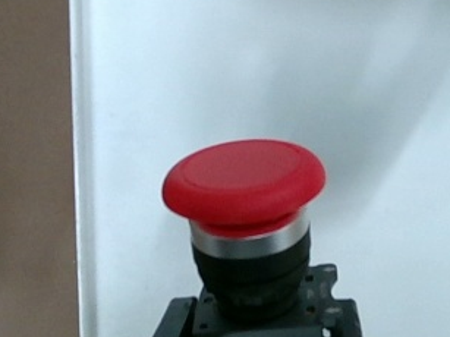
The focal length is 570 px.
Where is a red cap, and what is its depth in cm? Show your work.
Location: (242, 188)
Edge pixels: (163, 188), (321, 188)
Size in the image = 321 - 163 = 158 px
True size ≈ 3.8 cm
Depth = focal length * true size / size in the image = 570 * 3.8 / 158 = 13.7 cm
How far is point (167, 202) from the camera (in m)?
0.134
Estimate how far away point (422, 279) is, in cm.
24.2
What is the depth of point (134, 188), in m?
0.214
